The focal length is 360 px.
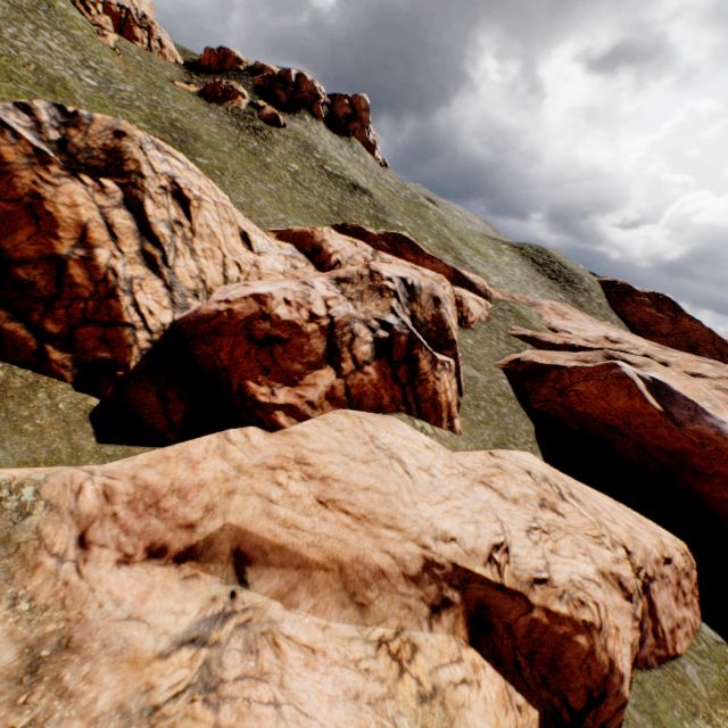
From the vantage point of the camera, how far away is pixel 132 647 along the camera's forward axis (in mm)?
7305

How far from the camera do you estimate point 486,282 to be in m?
43.0

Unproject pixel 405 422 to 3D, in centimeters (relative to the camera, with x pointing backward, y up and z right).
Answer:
(-1691, -272, 193)

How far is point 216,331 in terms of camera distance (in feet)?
44.3

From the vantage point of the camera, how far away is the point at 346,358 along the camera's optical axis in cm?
1566

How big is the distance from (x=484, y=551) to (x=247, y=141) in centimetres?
4956

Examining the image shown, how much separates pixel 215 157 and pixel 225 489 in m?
35.5

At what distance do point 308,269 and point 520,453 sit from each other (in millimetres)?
17668

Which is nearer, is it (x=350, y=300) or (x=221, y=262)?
(x=350, y=300)

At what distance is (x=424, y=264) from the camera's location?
36.5 m

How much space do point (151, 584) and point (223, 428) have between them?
242 inches

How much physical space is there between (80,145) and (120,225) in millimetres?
4487

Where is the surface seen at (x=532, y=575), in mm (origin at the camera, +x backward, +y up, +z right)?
(-10766, -6241, 4996)

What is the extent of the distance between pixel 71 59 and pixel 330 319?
44.4 m

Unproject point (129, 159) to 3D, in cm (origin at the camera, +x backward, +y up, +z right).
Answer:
(-1588, 890, -1024)

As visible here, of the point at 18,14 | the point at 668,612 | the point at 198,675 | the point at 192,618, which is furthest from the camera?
the point at 18,14

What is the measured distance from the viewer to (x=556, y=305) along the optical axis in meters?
46.2

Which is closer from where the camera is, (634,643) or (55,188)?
(634,643)

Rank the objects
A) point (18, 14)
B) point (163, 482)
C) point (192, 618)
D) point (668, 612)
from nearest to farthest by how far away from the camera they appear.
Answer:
1. point (192, 618)
2. point (163, 482)
3. point (668, 612)
4. point (18, 14)

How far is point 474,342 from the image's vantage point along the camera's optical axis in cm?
3083

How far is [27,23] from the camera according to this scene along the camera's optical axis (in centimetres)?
3503

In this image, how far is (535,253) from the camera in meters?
62.8

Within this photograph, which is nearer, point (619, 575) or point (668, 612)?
point (619, 575)
